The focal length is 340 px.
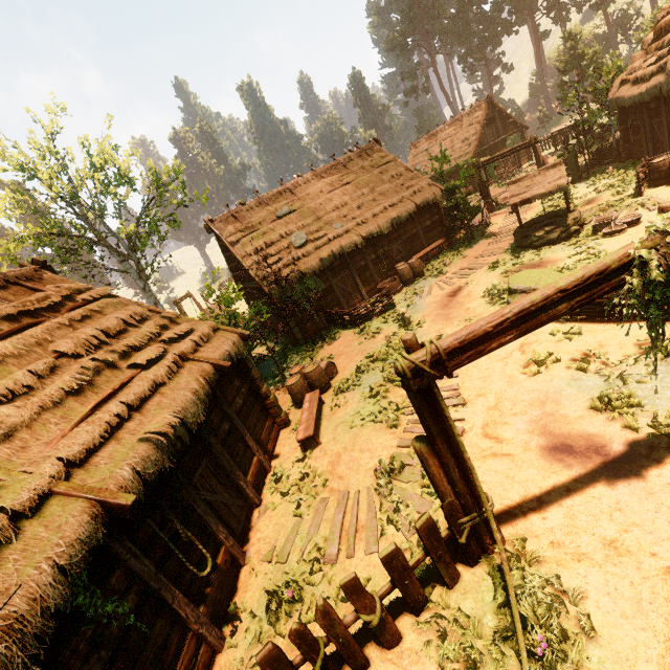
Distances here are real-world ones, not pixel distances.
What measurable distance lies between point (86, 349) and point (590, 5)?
219 ft

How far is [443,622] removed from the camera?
4621 mm

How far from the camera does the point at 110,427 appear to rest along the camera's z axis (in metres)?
5.84

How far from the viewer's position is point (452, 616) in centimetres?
461

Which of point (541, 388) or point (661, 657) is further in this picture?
point (541, 388)

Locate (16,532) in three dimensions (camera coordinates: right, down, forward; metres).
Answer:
(-3.85, 2.38, 4.05)

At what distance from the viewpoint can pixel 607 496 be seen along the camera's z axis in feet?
16.8

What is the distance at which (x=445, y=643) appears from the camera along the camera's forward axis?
4.35m

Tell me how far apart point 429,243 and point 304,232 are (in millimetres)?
7962

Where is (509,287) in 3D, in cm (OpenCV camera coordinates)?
(546, -149, 1048)

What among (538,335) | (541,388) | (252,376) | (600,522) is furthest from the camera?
(252,376)

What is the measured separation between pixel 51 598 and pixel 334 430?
6.63 meters

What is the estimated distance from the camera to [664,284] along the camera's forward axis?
13.7 feet

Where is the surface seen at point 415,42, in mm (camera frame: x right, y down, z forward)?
(14187, -51833, 59344)

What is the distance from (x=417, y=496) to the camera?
6.59 meters

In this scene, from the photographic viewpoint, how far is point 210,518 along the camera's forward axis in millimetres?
6715

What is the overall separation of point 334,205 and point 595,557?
18451 mm

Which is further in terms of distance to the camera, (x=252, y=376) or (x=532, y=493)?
(x=252, y=376)

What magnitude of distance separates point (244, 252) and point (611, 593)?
700 inches

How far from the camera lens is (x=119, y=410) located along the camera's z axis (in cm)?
597

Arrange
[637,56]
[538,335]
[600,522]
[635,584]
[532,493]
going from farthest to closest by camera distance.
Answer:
[637,56], [538,335], [532,493], [600,522], [635,584]

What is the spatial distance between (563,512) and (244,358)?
329 inches
